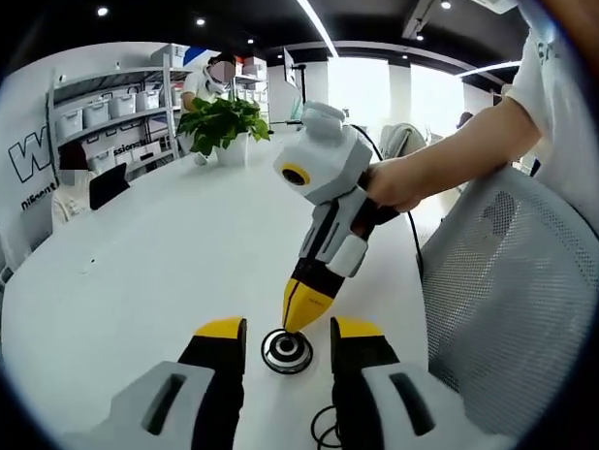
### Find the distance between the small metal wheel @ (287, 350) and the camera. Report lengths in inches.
It's about 6.2 in away.

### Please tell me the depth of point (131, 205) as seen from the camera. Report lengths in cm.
It's roughly 51.3 cm from the lens.

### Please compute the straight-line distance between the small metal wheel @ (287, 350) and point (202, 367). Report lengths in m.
Estimated: 0.120 m.

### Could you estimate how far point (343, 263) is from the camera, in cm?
Point (343, 263) sits about 15.0 cm away.

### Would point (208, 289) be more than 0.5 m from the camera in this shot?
no

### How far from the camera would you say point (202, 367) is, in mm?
It's roughly 57 mm from the lens.

